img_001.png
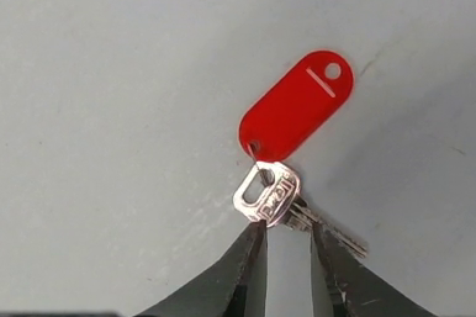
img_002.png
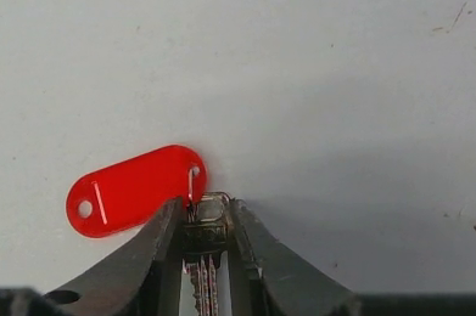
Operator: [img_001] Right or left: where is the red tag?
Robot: right
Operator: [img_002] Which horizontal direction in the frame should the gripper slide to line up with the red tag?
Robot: left
